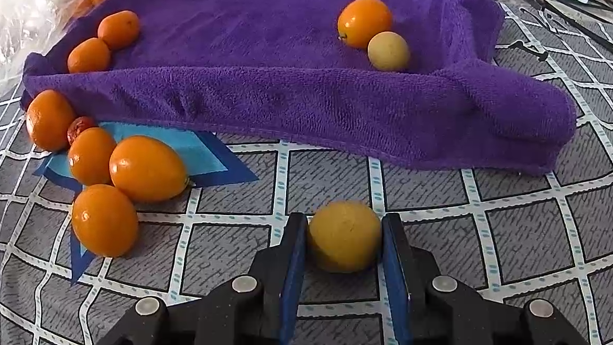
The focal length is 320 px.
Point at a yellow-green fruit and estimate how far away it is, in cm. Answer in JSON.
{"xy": [345, 232], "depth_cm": 10.3}
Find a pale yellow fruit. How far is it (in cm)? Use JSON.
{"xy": [389, 52], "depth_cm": 17.0}
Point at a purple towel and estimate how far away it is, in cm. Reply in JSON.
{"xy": [237, 47], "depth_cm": 20.9}
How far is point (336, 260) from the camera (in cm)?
10.3
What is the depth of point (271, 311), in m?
0.068
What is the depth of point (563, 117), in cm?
11.5
